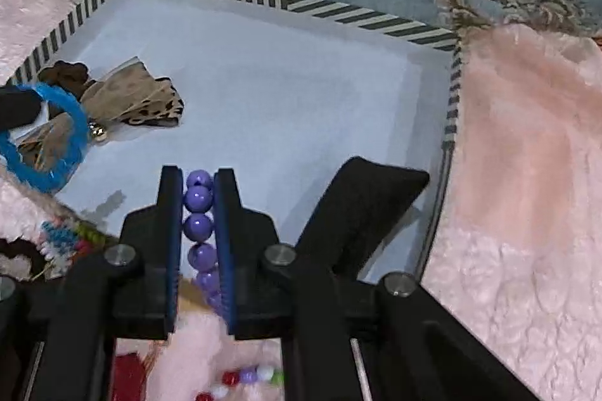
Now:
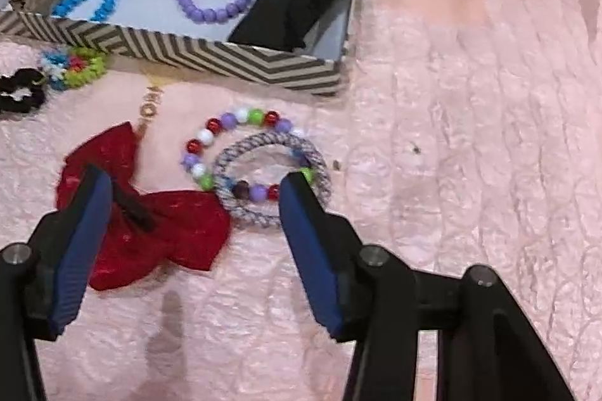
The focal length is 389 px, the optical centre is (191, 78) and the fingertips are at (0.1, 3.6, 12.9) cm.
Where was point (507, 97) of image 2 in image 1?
[557, 350]
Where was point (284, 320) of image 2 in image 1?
out of view
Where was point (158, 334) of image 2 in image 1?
out of view
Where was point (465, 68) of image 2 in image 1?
[527, 316]
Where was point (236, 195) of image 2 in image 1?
out of view
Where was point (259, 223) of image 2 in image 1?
out of view
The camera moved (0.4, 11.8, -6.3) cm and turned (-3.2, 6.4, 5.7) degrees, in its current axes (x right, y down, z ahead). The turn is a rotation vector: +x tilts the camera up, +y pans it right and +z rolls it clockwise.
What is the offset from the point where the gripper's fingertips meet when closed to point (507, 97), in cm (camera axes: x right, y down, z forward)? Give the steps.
Same point in image 1: (557, 350)
Lens distortion: too large to triangulate
Depth ≈ 19.7 cm
Right of the camera ≈ 21.2 cm
Down from the camera ≈ 1.2 cm
Offset = (right, down, depth) - fingertips = (21.2, 1.2, 19.7) - (0.1, 3.6, 12.9) = (21.1, -2.4, 6.8) cm
Between the fingers? no
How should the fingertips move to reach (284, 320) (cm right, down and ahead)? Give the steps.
Same point in image 1: out of view, so can't triangulate
Depth ≈ 14.9 cm
Right of the camera ≈ 4.3 cm
Down from the camera ≈ 11.0 cm
Offset = (right, down, depth) - fingertips = (4.3, 11.0, 14.9) - (0.1, 3.6, 12.9) = (4.2, 7.4, 2.0) cm
Between the fingers? no
